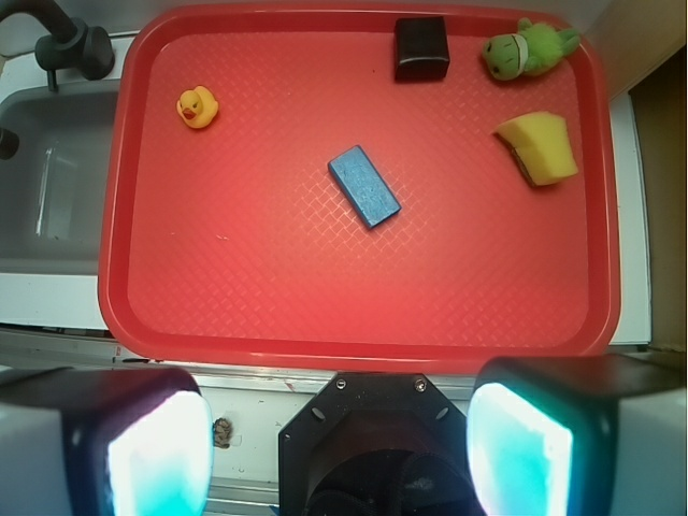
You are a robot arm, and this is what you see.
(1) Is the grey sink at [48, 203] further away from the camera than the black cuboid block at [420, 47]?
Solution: Yes
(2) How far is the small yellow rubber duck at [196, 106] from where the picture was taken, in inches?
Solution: 11.0 in
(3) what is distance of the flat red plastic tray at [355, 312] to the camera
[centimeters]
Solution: 28.0 cm
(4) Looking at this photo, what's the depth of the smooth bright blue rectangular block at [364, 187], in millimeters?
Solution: 273 mm
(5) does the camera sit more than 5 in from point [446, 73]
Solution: Yes
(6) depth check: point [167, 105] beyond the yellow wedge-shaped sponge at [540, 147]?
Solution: Yes
